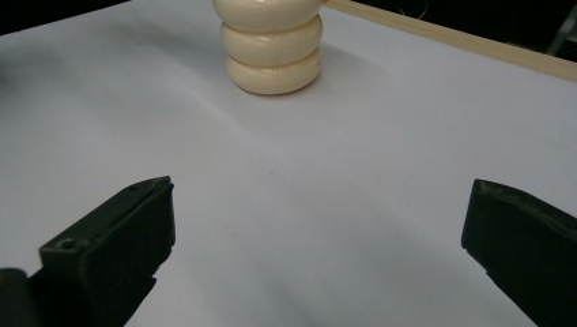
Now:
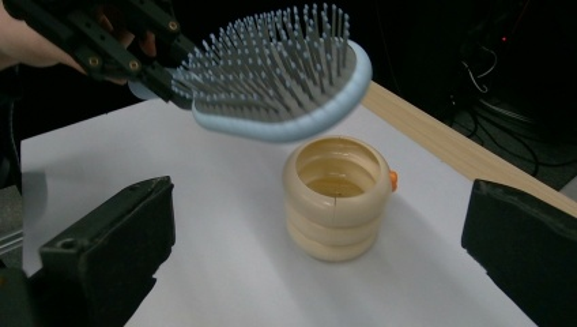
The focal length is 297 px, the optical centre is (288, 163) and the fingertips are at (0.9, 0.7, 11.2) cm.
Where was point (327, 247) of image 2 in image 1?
[269, 70]
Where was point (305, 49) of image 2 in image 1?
out of view
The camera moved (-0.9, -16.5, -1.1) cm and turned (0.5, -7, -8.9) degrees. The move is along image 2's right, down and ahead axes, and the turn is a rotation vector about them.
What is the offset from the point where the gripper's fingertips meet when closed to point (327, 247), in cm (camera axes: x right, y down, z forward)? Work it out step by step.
Match in image 1: (269, 70)
Lens distortion: small
With the camera's turn undone = (269, 70) rotated by (-0.5, 7, 8.9) degrees = (320, 74)
Parallax in y = 74 - 247 = -173 px
Pixels from centre = 74 - 163 = -89 px
Depth = (focal length · move down - pixels from centre · move ahead) / parallax = (297 · (-16.5) - (-89) · (-1.1)) / (-173) = (-4900.5 - 97.9) / (-173) = -4998.4 / (-173) = 28.9 cm
Right of the camera = (x - centre x) · depth / focal length = (327 - 288) · 28.9 / 297 = 3.8 cm
Down from the camera = (y - centre y) · depth / focal length = (247 - 163) · 28.9 / 297 = 8.2 cm
Offset = (right, down, depth) - fingertips = (3.8, 8.2, 28.9) - (0.9, 0.7, 11.2) = (2.9, 7.5, 17.7) cm
Between the fingers? no
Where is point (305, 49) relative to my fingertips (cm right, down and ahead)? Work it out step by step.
Match in image 1: out of view, so can't triangulate
Estimated depth ≈ 14.5 cm
Right of the camera = (x - centre x) · depth / focal length = (305 - 288) · 14.5 / 297 = 0.8 cm
Down from the camera = (y - centre y) · depth / focal length = (49 - 163) · 14.5 / 297 = -5.6 cm
Offset = (right, down, depth) - fingertips = (0.8, -5.6, 14.5) - (0.9, 0.7, 11.2) = (-0.1, -6.3, 3.3) cm
Between the fingers? no
